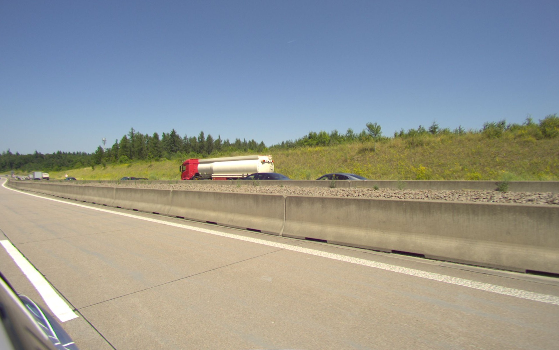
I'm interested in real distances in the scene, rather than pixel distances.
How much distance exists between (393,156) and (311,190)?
25993mm

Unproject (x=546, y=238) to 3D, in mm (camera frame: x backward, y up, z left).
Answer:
(-4363, -938, -4072)

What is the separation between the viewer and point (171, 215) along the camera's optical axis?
11.1 metres

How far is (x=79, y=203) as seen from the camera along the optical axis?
62.4ft

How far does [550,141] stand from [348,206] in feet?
93.0

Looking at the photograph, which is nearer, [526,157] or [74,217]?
[74,217]

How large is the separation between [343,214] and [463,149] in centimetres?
2779

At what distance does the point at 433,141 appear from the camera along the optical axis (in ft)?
103

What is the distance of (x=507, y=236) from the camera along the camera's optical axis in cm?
465

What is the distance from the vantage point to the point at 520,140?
25933 mm

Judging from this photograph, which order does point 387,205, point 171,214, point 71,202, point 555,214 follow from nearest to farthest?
point 555,214
point 387,205
point 171,214
point 71,202

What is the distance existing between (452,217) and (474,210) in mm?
354

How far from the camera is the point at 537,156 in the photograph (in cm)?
2371

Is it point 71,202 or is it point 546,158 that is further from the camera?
point 546,158

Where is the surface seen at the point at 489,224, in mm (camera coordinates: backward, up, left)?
(-4811, -813, -3547)

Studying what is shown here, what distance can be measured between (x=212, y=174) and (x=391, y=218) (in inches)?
1108

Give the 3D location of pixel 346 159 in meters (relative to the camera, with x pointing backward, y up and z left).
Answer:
(-35.56, 1.65, -8.70)

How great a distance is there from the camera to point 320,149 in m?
40.8

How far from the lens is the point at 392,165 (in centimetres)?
3095

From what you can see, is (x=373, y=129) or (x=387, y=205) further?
(x=373, y=129)

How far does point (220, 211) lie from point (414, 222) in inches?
227

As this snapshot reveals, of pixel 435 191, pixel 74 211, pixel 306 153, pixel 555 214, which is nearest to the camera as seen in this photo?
pixel 555 214

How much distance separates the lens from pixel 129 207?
13.9 m
